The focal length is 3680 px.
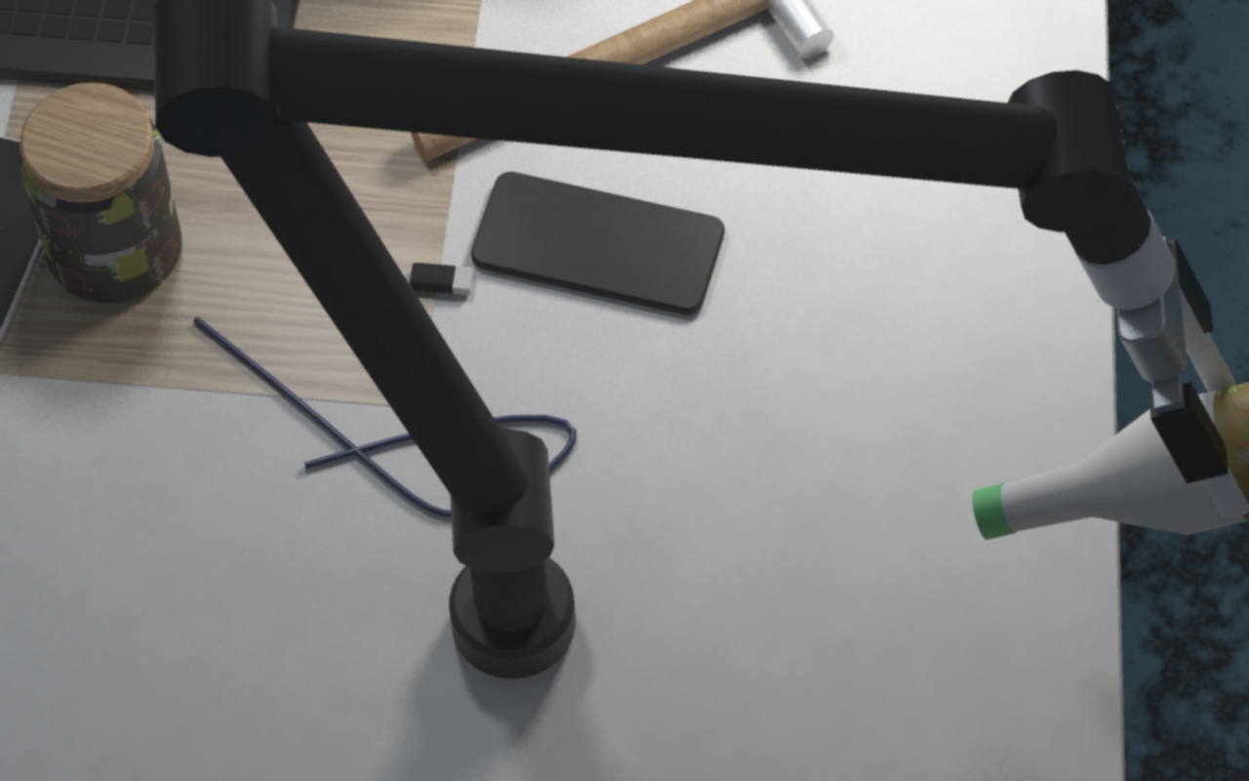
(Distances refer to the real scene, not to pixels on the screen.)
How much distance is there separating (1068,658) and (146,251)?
0.619 meters

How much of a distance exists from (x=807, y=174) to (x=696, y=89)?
60.1 cm

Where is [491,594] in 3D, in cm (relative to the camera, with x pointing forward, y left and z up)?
(212.5, 7.7, -11.7)

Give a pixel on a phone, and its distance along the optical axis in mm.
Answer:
(598, 242), 2329 mm

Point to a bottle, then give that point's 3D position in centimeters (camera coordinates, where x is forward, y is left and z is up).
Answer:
(1125, 481), at (207.5, -28.2, -5.1)

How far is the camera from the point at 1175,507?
206.3cm

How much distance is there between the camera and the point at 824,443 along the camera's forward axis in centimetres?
226.2

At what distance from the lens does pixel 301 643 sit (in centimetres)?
220.0

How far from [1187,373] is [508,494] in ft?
4.511

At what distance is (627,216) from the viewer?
7.673ft

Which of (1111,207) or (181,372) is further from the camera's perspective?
(181,372)

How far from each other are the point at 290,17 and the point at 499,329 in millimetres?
274

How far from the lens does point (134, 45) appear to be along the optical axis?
94.83 inches

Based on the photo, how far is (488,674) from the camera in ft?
7.160

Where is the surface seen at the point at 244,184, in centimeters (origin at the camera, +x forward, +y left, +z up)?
(174.7, 18.0, 9.7)

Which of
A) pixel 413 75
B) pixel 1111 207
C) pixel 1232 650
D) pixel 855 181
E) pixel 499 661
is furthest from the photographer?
pixel 1232 650

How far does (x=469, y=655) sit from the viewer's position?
217.6cm

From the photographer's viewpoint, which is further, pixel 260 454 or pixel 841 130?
pixel 260 454

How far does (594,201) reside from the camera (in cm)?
234.5
